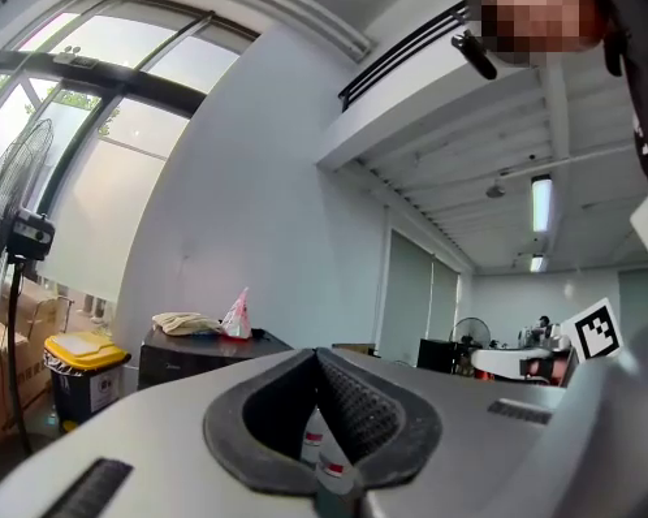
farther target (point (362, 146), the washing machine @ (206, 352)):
point (362, 146)
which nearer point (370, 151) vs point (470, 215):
point (370, 151)
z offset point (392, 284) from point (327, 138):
0.91 metres
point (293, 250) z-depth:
1.60 metres
